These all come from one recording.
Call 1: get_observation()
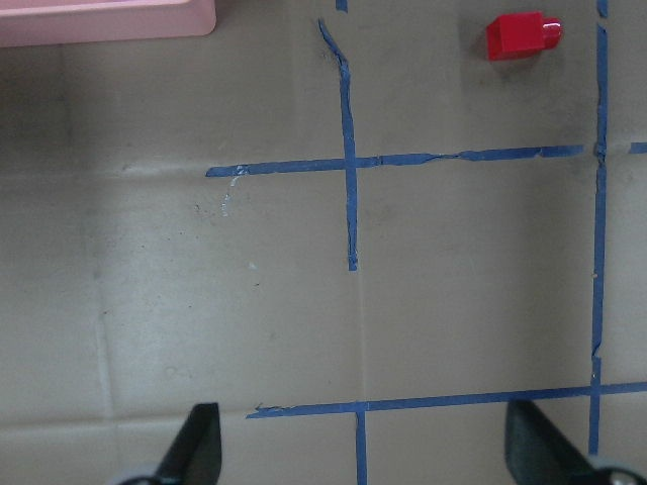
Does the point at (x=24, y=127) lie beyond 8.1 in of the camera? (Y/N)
Y.
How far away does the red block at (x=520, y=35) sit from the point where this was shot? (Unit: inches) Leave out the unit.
15
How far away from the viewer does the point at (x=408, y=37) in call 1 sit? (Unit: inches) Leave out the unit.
16
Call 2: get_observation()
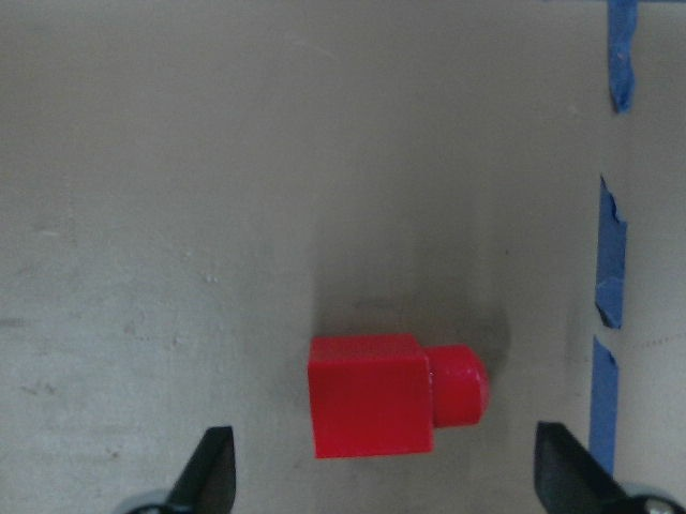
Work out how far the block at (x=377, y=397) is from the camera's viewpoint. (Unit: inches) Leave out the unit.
6
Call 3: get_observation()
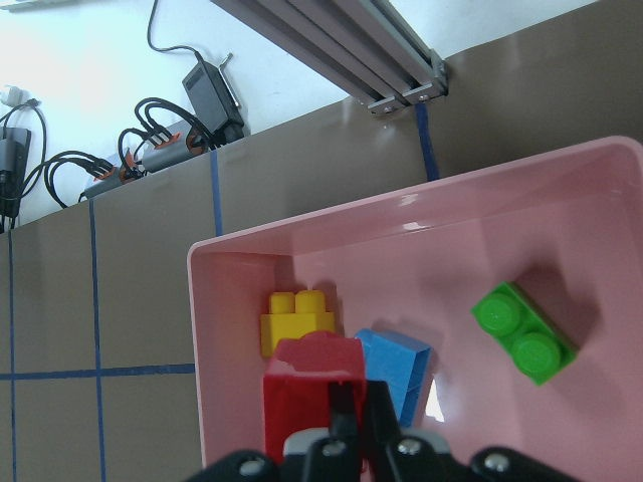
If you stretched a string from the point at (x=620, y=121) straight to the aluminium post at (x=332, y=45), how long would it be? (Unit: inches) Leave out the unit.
8
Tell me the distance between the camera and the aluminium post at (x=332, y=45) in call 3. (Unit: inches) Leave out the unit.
12
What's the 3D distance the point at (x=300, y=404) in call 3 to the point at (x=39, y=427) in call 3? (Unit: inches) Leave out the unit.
28
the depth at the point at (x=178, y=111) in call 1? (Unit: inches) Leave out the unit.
17
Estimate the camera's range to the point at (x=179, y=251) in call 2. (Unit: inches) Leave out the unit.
7
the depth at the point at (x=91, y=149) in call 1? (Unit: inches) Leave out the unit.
17
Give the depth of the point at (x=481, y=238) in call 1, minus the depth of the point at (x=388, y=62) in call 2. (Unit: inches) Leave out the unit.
11
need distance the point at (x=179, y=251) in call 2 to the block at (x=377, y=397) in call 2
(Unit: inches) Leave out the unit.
3
